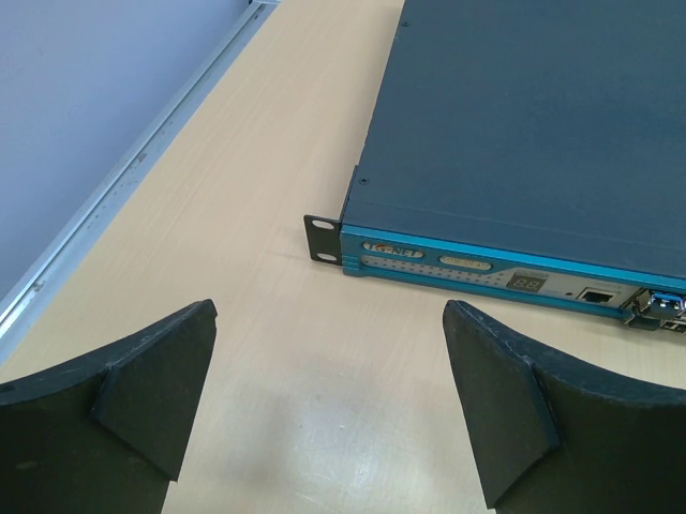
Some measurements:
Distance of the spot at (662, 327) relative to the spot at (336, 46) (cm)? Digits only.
32.2
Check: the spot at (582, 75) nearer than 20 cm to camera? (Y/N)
N.
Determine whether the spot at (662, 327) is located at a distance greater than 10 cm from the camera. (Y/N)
Y.
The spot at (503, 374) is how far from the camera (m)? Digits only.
0.097
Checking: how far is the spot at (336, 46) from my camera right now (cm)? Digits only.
36.7
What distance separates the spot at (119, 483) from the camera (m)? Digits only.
0.088
